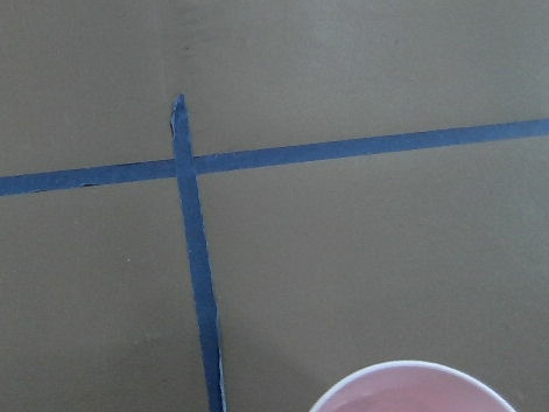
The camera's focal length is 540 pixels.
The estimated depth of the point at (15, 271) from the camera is 24.2 cm.
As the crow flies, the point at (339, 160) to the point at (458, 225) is 7.1 cm.
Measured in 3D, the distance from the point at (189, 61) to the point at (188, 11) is 3.4 cm.
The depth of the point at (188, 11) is 30.7 cm.
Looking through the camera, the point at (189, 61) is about 29.5 cm away.
